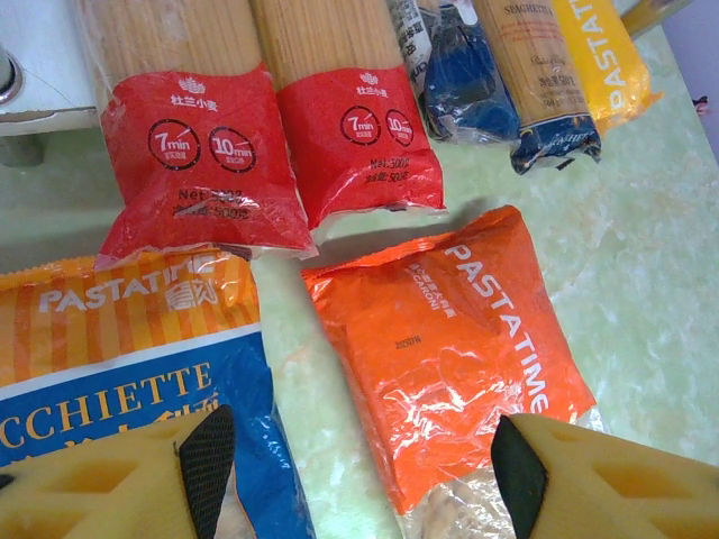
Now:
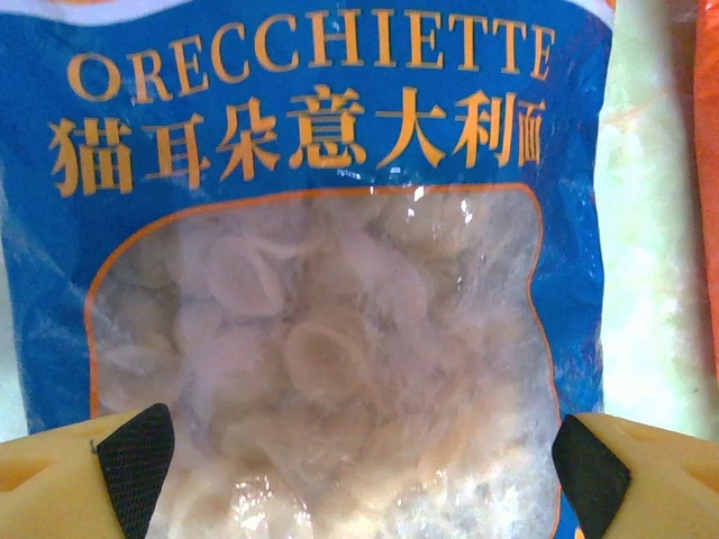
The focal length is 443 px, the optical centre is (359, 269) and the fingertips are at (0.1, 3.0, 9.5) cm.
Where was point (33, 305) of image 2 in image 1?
out of view
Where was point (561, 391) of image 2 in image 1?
out of view
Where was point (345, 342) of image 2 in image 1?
out of view
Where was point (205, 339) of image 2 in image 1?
out of view
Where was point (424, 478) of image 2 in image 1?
out of view
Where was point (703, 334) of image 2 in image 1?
[380, 469]
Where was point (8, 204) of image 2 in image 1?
out of view
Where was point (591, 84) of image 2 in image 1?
[255, 357]
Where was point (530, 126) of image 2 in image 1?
[209, 408]
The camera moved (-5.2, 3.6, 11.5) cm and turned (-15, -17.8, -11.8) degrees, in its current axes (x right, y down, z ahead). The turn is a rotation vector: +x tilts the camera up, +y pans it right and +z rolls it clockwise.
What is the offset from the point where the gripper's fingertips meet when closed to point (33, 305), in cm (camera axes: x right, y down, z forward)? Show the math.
Match in image 1: out of view, so can't triangulate
Depth ≈ 10.1 cm
Right of the camera = (x - centre x) × depth / focal length = (33 - 359) × 10.1 / 443 = -7.4 cm
Down from the camera = (y - centre y) × depth / focal length = (305 - 269) × 10.1 / 443 = 0.8 cm
From the fingertips = (right, down, depth) - fingertips = (-7.4, 0.8, 10.1) - (0.1, 3.0, 9.5) = (-7.5, -2.2, 0.6) cm
Between the fingers? no
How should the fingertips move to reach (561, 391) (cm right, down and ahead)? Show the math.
Match in image 1: out of view, so can't triangulate
Depth ≈ 12.7 cm
Right of the camera = (x - centre x) × depth / focal length = (561 - 359) × 12.7 / 443 = 5.8 cm
Down from the camera = (y - centre y) × depth / focal length = (391 - 269) × 12.7 / 443 = 3.5 cm
From the fingertips = (right, down, depth) - fingertips = (5.8, 3.5, 12.7) - (0.1, 3.0, 9.5) = (5.7, 0.5, 3.2) cm
Between the fingers? no
